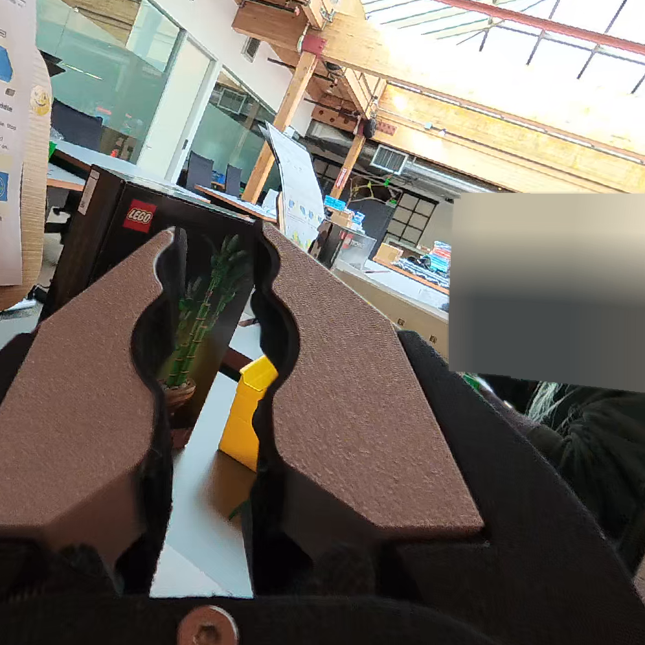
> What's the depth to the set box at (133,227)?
40.4 cm
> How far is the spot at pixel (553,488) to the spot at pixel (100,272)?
39.3 cm
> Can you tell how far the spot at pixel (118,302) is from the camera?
9.7 cm
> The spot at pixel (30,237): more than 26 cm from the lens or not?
Yep
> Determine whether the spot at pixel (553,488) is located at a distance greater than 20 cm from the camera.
Nope
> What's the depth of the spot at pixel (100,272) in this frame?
40.0 cm
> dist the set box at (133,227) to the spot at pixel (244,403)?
25.9 cm
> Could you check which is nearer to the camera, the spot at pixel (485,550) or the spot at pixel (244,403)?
The spot at pixel (485,550)
